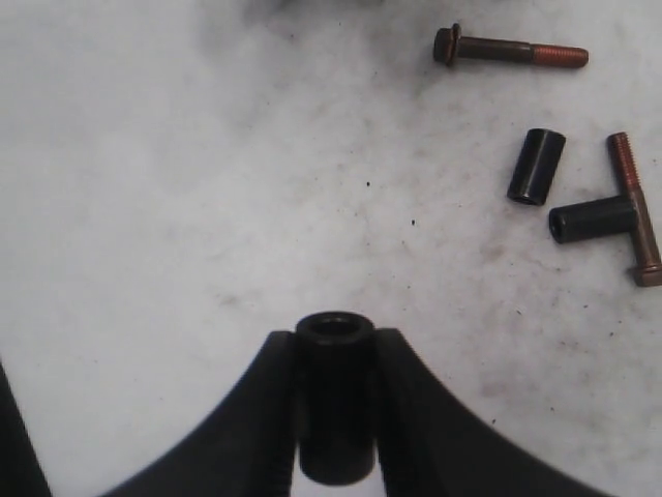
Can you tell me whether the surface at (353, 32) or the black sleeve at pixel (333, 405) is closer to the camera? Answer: That's the black sleeve at pixel (333, 405).
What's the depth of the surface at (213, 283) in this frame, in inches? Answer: 10.1 inches.
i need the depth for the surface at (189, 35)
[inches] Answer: That's 10.4 inches.
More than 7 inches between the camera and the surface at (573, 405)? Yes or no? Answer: Yes
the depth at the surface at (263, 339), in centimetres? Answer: About 25.5 centimetres from the camera.
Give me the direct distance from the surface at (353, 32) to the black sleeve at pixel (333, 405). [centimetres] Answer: About 20.5 centimetres, straight-line.
